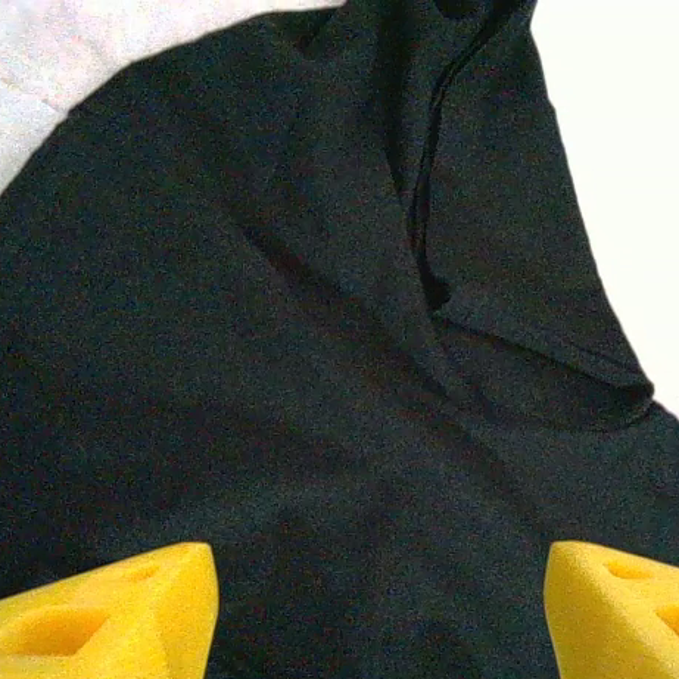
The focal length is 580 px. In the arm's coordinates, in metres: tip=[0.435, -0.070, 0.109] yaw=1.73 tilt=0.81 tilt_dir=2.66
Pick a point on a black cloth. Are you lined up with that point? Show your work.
Black cloth: at (282, 295)
Going straight down, the gripper lands at: (224, 524)
Error right in the picture ~ 0.016 m
Error up in the picture ~ 0.067 m
Picture right, in the arm's axes = (cos(yaw), sin(yaw)) = (cos(1.73), sin(1.73)) = (-0.159, 0.987)
Picture up, in the arm's axes = (-sin(yaw), cos(yaw)) = (-0.987, -0.159)
Move = error right * picture right + error up * picture up = 0.016 * (-0.159, 0.987) + 0.067 * (-0.987, -0.159) = (-0.069, 0.005) m
Target = tip + move = (0.435, -0.070) + (-0.069, 0.005) = (0.366, -0.065) m
Distance to move = sqrt((-0.069)**2 + 0.005**2) = 0.069 m
Lined up (within 0.02 m)? 0.069 >= 0.02, so no
